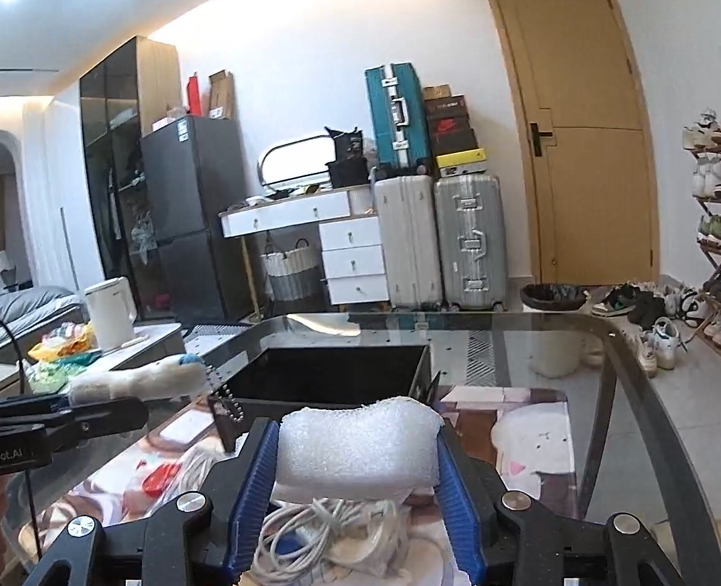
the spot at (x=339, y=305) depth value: 2.28 metres
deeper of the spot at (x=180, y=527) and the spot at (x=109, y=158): the spot at (x=109, y=158)
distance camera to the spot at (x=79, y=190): 2.60 metres
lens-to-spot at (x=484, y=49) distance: 2.01 metres
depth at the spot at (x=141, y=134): 2.29 metres
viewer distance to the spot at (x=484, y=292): 1.95 metres
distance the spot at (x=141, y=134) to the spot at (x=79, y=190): 0.93 metres
